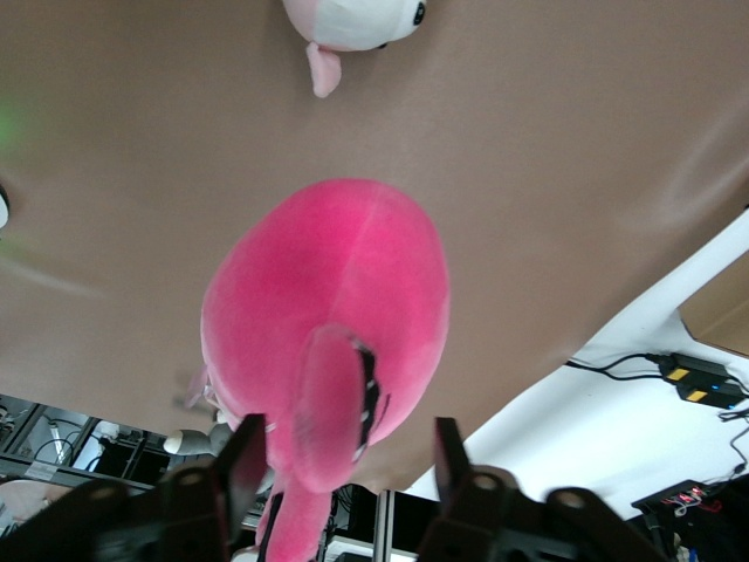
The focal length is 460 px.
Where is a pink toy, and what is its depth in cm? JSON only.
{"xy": [325, 305], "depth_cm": 19.2}
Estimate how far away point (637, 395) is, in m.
0.917
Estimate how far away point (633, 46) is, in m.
0.448
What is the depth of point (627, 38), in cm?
44.3
